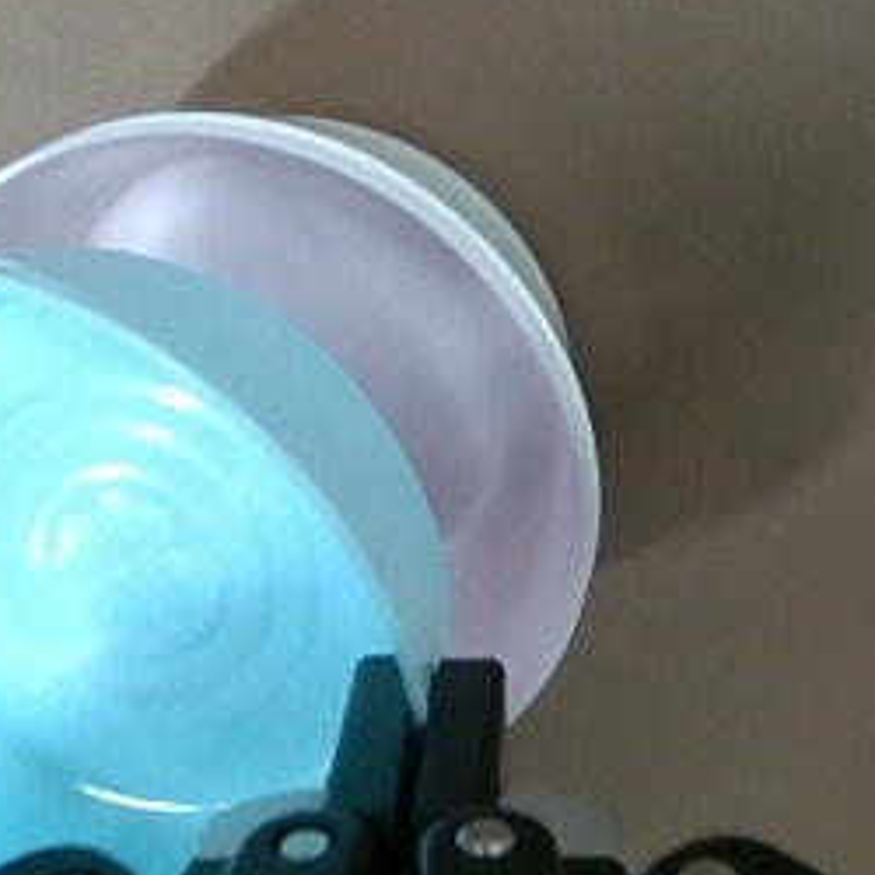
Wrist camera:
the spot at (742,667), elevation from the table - 0.0 inches.
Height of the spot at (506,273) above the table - 0.6 inches.
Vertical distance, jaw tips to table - 3.7 inches.
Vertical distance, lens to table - 9.0 inches.
